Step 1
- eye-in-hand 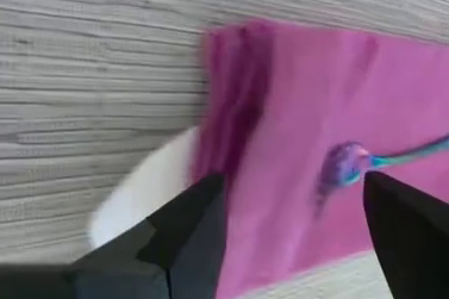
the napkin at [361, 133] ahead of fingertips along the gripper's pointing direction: 7 cm
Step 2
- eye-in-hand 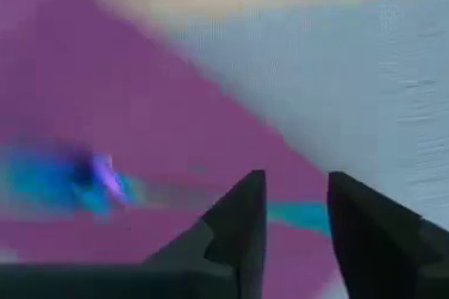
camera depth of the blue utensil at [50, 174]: 18 cm
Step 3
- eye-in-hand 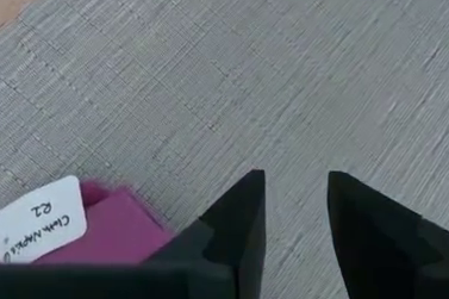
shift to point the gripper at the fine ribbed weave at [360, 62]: 5 cm to the right, 1 cm up
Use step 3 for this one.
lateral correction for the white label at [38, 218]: Left
